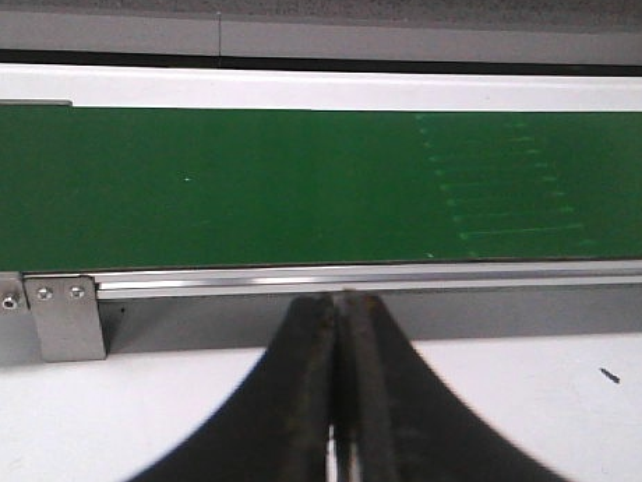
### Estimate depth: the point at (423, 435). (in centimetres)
7.6

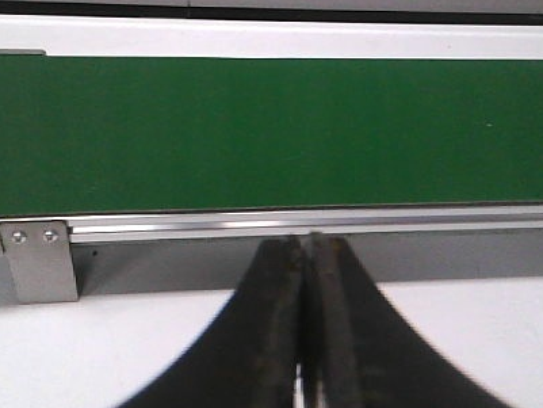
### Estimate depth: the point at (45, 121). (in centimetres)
41.1

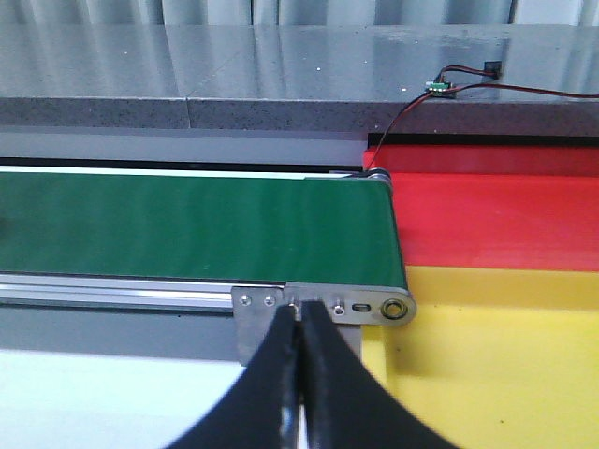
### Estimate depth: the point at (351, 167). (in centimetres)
59.7

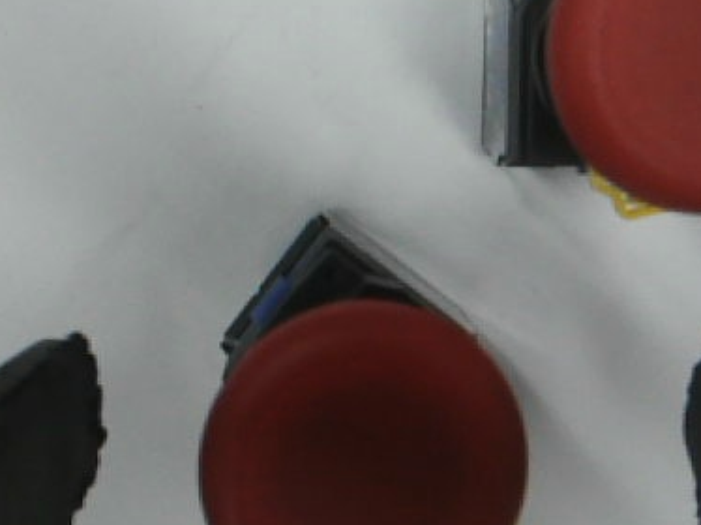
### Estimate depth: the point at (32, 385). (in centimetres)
9.9

